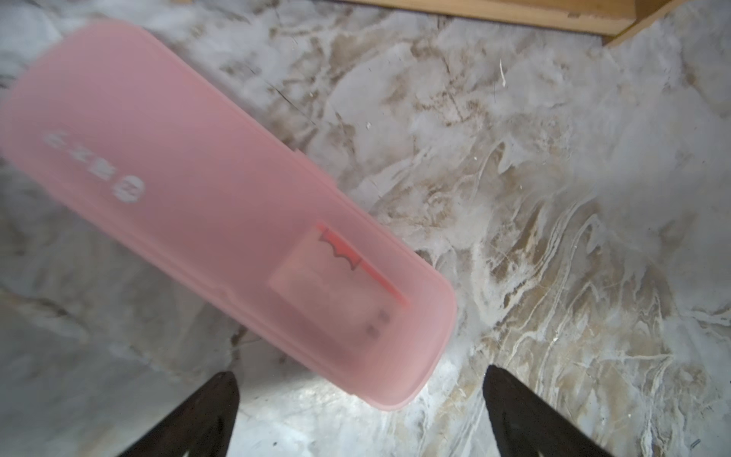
<question>distance camera point (x=204, y=290)
A rough figure will do.</question>
<answer>124 mm.</answer>
<question>distance camera point (x=106, y=25)
A rough figure will do.</question>
<answer>118 mm.</answer>
<question>distance camera point (x=85, y=310)
A rough figure will do.</question>
<answer>111 mm.</answer>
<question>distance camera point (x=246, y=259)
A rough figure will do.</question>
<answer>129 mm.</answer>
<question>distance camera point (x=472, y=346)
A rough figure will do.</question>
<answer>162 mm.</answer>
<question>distance camera point (x=252, y=224)
A rough figure will do.</question>
<answer>130 mm.</answer>
